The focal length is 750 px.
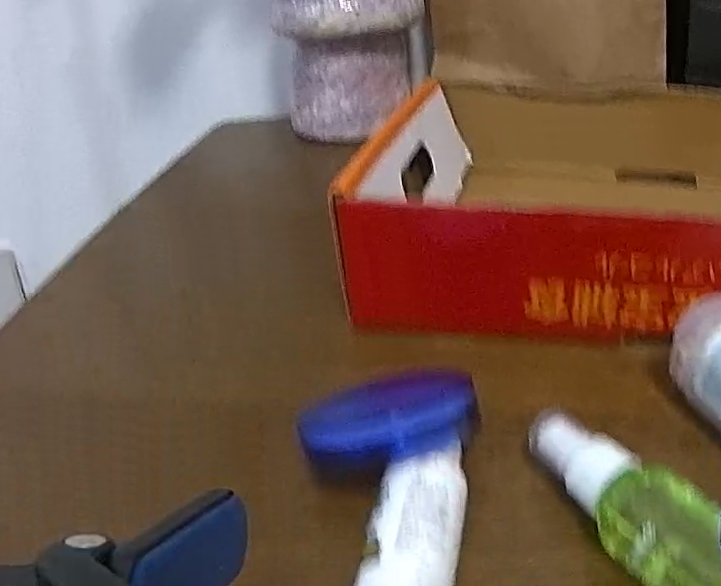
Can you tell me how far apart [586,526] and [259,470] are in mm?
126

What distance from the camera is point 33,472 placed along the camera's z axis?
293 millimetres

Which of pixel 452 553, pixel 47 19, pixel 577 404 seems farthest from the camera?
pixel 47 19

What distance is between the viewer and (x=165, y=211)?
0.534 m

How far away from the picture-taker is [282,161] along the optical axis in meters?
0.603

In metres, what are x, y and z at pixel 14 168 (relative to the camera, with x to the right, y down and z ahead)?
(-0.435, -0.154, 0.850)

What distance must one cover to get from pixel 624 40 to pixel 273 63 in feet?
1.132

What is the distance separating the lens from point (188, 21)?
722mm

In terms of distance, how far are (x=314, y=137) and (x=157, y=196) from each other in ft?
0.497

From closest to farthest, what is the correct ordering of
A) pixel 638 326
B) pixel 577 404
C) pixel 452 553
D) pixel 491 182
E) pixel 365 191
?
pixel 452 553, pixel 577 404, pixel 638 326, pixel 365 191, pixel 491 182

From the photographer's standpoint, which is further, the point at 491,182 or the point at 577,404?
the point at 491,182

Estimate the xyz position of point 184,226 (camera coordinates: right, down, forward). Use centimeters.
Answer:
(-12.2, -4.6, 50.3)

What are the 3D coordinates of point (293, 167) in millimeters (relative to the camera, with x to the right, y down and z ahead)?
(-55, -100, 588)

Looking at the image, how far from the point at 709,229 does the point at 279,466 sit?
0.200 metres

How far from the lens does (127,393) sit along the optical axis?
33.7 centimetres

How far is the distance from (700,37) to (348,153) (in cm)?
30.0

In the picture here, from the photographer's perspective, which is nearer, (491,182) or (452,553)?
(452,553)

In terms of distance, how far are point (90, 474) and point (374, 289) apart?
0.154 meters

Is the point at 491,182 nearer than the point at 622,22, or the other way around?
the point at 491,182

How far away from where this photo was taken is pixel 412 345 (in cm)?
34.8

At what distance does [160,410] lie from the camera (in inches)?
12.77

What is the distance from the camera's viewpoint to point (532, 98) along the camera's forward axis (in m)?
0.501

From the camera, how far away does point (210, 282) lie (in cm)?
42.6
